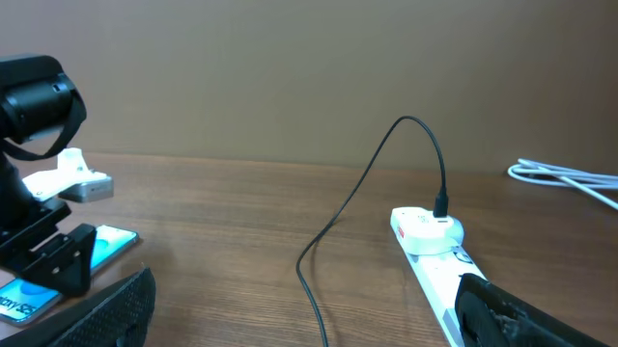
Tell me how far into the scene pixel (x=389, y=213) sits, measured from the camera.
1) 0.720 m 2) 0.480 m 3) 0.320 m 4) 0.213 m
2) 0.480 m

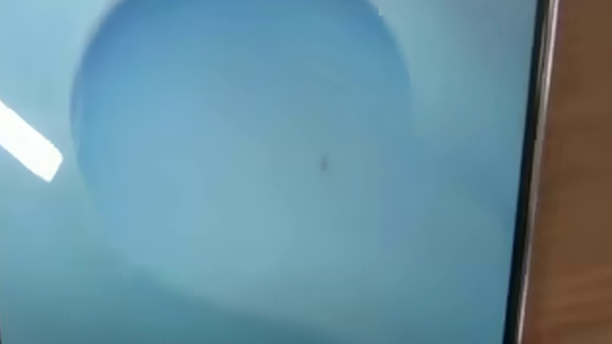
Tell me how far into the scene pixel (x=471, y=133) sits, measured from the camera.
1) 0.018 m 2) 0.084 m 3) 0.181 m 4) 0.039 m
2) 0.084 m

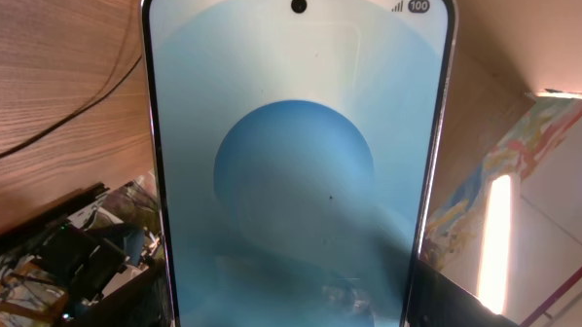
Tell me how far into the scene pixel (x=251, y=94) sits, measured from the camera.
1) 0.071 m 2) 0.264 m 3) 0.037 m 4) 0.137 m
1) 0.071 m

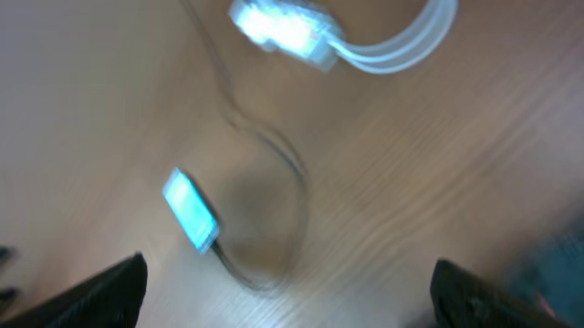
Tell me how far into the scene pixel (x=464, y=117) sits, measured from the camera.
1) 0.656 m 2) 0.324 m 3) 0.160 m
2) 0.324 m

